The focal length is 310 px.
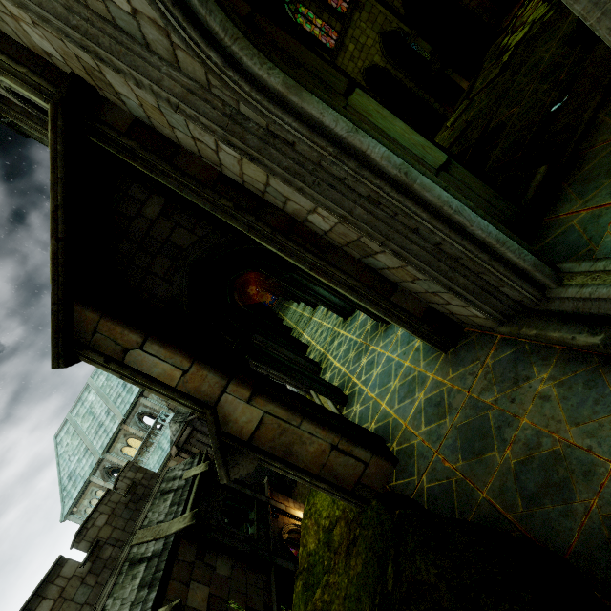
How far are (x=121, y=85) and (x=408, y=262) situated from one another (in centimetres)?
405

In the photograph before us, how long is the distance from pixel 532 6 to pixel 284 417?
60.5ft

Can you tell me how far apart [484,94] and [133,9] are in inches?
539

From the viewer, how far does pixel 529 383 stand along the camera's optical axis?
12.7 feet

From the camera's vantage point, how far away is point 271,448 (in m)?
4.80

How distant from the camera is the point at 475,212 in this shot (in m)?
3.42

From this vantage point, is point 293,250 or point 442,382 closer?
point 293,250

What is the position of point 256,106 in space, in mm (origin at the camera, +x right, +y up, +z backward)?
(-496, 2009, -3084)

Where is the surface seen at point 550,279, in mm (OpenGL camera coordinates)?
(2809, 301, -3504)

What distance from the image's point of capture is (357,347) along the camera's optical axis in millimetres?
9234

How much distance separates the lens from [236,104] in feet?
10.7

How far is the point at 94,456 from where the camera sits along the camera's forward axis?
100 ft

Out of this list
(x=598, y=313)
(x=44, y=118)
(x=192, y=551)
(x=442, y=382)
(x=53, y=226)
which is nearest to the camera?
(x=598, y=313)

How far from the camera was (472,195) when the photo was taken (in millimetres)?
4184

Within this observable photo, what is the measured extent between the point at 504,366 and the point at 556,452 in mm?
1324

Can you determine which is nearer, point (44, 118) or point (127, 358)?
point (127, 358)

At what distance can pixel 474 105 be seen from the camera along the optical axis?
12141 mm

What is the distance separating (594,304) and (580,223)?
129 cm

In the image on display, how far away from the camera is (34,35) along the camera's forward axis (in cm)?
358

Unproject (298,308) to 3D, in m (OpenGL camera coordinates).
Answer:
(-0.52, -0.24, -22.30)

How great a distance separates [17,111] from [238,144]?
34.5 ft

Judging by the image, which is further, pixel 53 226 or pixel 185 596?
pixel 185 596

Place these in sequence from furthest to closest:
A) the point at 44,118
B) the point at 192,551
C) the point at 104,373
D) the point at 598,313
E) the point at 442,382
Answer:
the point at 104,373 → the point at 192,551 → the point at 44,118 → the point at 442,382 → the point at 598,313
